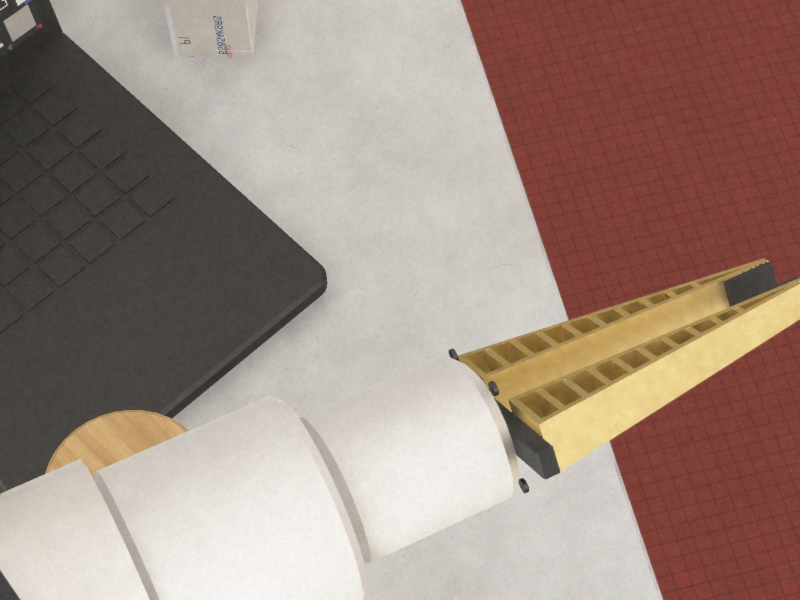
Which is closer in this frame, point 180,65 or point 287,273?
point 287,273

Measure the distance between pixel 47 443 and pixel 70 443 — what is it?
12.4 cm

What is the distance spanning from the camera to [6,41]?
1.026m

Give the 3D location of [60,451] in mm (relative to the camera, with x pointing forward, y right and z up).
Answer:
(805, -136, -60)

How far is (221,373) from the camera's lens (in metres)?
0.951

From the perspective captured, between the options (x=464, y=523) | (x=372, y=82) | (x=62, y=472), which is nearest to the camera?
(x=62, y=472)

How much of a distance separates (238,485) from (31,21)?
492 mm

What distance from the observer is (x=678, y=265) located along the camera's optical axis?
1.747 meters

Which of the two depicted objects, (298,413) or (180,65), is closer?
(298,413)

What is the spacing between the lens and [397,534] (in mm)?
625

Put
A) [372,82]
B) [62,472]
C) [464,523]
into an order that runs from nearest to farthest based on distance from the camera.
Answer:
[62,472]
[464,523]
[372,82]

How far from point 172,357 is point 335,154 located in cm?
14.3

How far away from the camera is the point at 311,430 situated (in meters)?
0.630

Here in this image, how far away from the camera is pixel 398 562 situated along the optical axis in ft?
2.974

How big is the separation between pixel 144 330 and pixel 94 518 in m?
0.369

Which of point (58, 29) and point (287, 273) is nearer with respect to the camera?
point (287, 273)

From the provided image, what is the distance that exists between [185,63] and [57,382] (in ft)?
0.655

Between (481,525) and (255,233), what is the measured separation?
18.5 cm

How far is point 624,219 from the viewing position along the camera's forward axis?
177.2cm

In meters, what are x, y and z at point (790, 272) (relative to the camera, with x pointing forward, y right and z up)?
(1.741, 0.337, 0.024)

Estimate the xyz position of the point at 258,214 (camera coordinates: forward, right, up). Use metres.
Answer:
(0.988, -0.069, 0.042)

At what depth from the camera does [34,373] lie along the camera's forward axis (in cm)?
94.6

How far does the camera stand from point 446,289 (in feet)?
3.207
